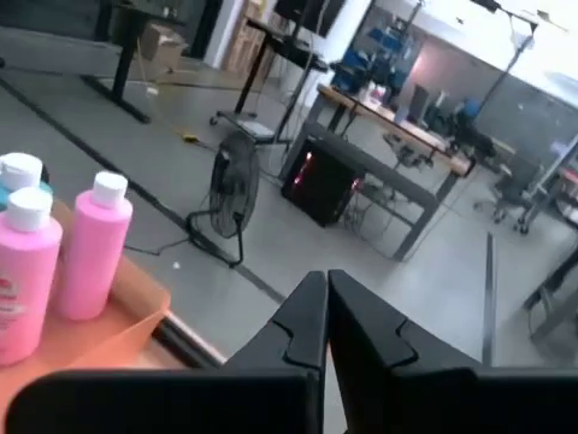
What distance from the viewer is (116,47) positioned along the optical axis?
4143mm

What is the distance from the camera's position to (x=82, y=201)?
0.346 meters

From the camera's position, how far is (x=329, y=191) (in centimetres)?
276.7

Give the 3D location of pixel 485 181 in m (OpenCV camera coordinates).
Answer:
(2.615, -0.472, 5.123)

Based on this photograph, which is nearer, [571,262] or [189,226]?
[189,226]

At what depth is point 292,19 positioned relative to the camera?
2.998m

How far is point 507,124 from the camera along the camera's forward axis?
4.385m

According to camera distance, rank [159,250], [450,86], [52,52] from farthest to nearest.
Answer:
1. [450,86]
2. [52,52]
3. [159,250]

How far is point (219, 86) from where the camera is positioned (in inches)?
185.65

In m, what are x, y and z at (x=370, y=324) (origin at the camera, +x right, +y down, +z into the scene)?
(0.015, 0.020, 0.071)

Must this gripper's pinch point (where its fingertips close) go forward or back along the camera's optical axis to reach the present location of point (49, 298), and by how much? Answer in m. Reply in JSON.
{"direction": "forward", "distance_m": 0.301}

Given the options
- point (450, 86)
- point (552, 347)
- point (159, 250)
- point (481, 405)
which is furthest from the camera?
point (450, 86)

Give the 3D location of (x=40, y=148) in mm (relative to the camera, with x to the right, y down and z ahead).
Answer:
(-1332, -364, 2088)

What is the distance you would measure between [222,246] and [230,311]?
0.449m

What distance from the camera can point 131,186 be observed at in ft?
7.154

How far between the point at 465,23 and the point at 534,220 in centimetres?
247.0

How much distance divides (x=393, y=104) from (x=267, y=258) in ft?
5.500

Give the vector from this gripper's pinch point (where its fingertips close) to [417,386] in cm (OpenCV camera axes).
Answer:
(0.4, 0.3, -6.0)

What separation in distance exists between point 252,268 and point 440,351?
2.025 m

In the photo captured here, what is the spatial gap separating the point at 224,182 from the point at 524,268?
3609 millimetres

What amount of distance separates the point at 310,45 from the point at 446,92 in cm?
190.6

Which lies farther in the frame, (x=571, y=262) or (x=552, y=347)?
(x=571, y=262)

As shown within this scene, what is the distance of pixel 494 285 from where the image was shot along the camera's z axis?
3.321 m

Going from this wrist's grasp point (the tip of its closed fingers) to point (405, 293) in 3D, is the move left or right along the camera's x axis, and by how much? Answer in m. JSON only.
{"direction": "right", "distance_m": 0.751}

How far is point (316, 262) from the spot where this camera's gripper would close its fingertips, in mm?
2303

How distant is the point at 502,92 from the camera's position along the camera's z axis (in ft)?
14.090

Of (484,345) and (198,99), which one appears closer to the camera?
(484,345)
